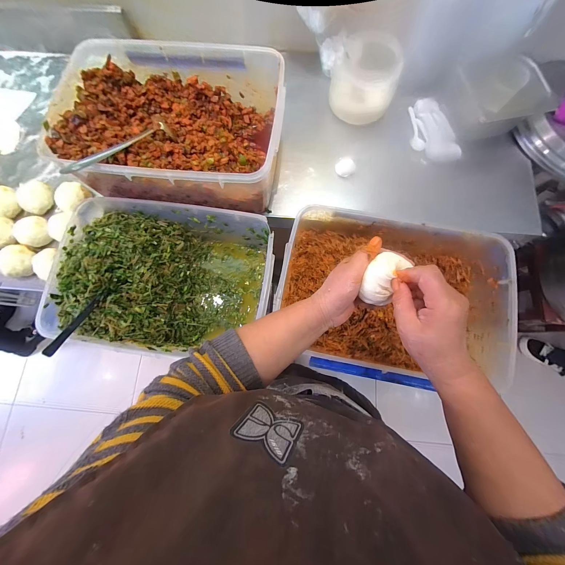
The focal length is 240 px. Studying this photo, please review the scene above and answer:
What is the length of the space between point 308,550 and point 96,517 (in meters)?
0.113

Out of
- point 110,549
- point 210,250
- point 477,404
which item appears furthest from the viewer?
point 210,250

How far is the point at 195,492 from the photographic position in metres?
0.146

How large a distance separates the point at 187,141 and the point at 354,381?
4.137 ft

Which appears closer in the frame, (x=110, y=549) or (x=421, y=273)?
(x=110, y=549)

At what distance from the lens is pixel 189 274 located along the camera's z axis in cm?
58.5

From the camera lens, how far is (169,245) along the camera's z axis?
560mm

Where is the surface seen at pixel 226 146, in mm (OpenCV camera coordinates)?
(-122, -295, 531)

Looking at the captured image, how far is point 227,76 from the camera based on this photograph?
0.536 meters

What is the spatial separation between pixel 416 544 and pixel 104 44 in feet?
2.905

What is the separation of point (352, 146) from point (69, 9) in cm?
106.3

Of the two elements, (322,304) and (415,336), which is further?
(322,304)

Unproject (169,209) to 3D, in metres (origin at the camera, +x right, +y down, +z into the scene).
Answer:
(-0.238, -0.153, 0.514)

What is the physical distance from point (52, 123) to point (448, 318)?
699mm

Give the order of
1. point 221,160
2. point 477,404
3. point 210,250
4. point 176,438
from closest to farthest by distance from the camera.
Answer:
point 176,438, point 477,404, point 221,160, point 210,250

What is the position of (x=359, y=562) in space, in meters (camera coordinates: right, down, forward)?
(0.044, 0.161, 0.141)

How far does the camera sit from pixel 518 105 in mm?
529

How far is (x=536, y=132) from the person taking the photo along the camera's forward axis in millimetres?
592

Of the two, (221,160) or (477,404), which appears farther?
(221,160)

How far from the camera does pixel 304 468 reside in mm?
176

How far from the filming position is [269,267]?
0.460 meters

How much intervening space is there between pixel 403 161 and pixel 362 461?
0.633 meters

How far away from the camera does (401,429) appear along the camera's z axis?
3.782 ft
